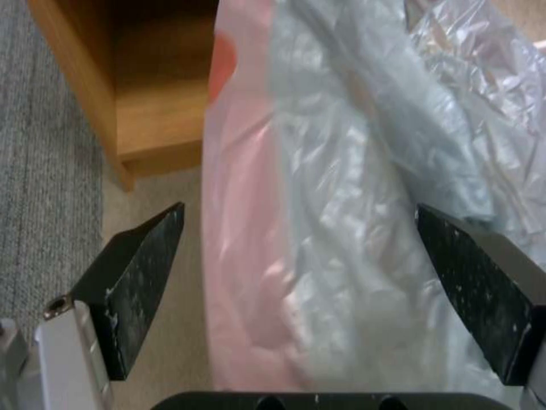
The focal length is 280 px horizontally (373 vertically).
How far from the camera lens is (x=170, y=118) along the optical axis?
392 millimetres

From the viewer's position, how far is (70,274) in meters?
0.375

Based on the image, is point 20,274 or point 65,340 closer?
point 65,340

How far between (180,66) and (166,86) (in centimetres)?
3.7

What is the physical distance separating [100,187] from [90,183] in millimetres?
16

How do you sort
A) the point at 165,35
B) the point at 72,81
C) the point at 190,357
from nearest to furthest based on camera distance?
the point at 72,81 < the point at 190,357 < the point at 165,35

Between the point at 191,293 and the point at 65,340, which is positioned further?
the point at 191,293

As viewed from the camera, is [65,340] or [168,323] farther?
[168,323]

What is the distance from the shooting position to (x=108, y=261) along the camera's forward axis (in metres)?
0.086

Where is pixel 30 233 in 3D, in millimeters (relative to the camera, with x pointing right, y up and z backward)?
(-339, -29, -385)

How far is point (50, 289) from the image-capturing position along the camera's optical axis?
1.197 feet

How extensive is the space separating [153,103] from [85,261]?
0.623 feet

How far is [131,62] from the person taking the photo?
1.363 ft

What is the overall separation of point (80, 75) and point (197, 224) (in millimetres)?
202

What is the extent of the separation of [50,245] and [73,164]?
0.099m

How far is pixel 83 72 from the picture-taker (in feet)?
0.931

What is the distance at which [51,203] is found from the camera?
404 mm

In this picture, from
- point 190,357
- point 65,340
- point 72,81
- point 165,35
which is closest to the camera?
point 65,340

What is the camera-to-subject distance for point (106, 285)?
76 millimetres

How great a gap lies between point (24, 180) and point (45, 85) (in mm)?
140

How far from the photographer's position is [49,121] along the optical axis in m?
0.447

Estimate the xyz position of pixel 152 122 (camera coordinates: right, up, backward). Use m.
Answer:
(-0.168, 0.087, -0.385)

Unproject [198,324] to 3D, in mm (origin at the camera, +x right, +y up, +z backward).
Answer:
(-101, -121, -377)
